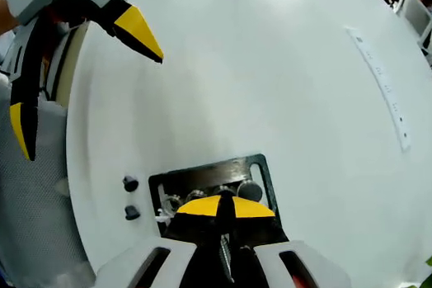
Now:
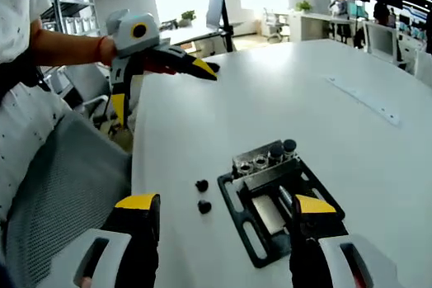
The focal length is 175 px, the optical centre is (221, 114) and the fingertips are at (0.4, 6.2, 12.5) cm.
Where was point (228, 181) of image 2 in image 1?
[163, 184]
